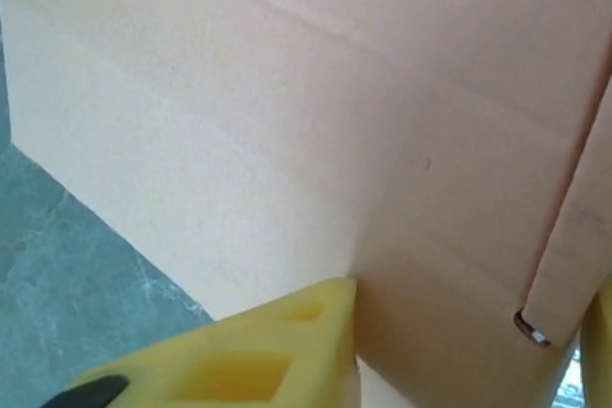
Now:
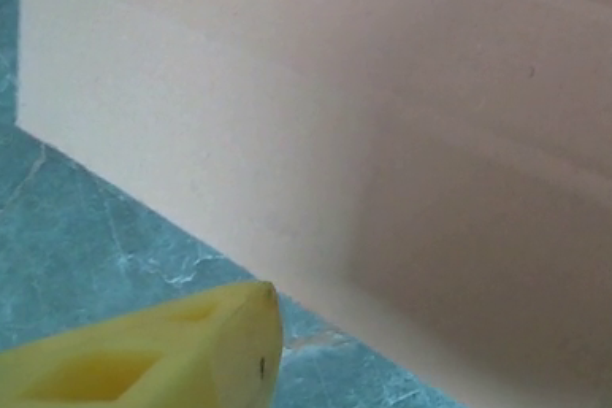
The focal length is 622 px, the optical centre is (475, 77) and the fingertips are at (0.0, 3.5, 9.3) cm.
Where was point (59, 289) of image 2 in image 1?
[94, 310]
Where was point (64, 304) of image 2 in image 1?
[99, 324]
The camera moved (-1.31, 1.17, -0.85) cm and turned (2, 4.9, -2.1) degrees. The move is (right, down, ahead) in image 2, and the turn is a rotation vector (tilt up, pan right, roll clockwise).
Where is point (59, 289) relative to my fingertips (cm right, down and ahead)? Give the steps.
In image 1: (94, 310)
Lens distortion: small
Without the rotation = (94, 310) rotated by (-2, -4.9, 2.1) degrees = (1, 334)
Shift in x = 1 − 59 = -58 px
Pixels from centre = 1 − 475 = -474 px
Depth = (focal length × move right − pixels from centre × move ahead) / shift = (622 × (-1.31) − (-474) × (-0.85)) / (-58) = (-814.82 − 402.9) / (-58) = -1217.72 / (-58) = 21.0 cm
Right of the camera ≈ -14.2 cm
Down from the camera ≈ 7.3 cm
From the fingertips = (right, down, depth) − fingertips = (-14.2, 7.3, 21.0) − (0.0, 3.5, 9.3) = (-14.2, 3.8, 11.7) cm
Between the fingers? no
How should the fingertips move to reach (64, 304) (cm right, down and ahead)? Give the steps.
In image 1: (99, 324)
Lens distortion: small
Without the rotation = (99, 324) rotated by (-2, -4.9, 2.1) degrees = (6, 349)
Shift in x = 6 − 64 = -58 px
Pixels from centre = 6 − 475 = -469 px
Depth = (focal length × move right − pixels from centre × move ahead) / shift = (622 × (-1.31) − (-469) × (-0.85)) / (-58) = (-814.82 − 398.65) / (-58) = -1213.47 / (-58) = 20.9 cm
Right of the camera ≈ -14.0 cm
Down from the camera ≈ 7.7 cm
From the fingertips = (right, down, depth) − fingertips = (-14.0, 7.7, 20.9) − (0.0, 3.5, 9.3) = (-14.0, 4.2, 11.6) cm
Between the fingers? no
